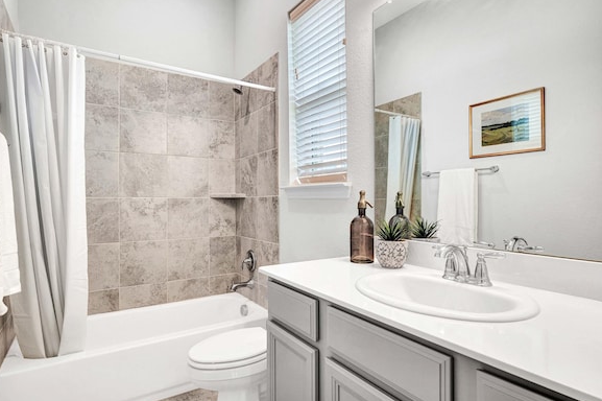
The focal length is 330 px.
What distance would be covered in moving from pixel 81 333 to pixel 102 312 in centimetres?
57

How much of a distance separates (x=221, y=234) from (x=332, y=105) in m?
1.53

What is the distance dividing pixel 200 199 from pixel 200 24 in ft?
4.90

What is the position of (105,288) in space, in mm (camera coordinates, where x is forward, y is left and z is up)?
(2333, 1395, -630)

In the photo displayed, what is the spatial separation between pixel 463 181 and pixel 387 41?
0.72 meters

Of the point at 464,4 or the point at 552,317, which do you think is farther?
the point at 464,4

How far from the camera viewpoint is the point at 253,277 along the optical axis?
8.32 feet

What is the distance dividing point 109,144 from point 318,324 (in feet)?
6.94

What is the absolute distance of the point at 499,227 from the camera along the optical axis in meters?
1.07

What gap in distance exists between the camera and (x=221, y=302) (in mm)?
2665

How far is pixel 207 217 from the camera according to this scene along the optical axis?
2717 millimetres

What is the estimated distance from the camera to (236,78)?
9.48 feet

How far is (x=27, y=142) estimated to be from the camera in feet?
5.48

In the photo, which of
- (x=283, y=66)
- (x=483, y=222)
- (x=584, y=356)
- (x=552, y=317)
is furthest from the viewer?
(x=283, y=66)

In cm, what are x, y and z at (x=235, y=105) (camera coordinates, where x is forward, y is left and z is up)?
(285, 57, 83)

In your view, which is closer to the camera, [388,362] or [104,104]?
[388,362]

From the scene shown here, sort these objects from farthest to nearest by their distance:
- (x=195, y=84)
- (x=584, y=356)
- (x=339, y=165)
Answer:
(x=195, y=84)
(x=339, y=165)
(x=584, y=356)

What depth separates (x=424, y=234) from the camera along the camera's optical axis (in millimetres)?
1306

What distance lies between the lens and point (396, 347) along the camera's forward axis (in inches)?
29.6

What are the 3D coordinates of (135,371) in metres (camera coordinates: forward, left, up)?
(1.83, 0.93, -0.96)

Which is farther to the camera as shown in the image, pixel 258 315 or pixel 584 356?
pixel 258 315

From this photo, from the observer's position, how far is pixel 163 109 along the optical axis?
2.54 meters

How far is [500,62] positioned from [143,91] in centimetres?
235
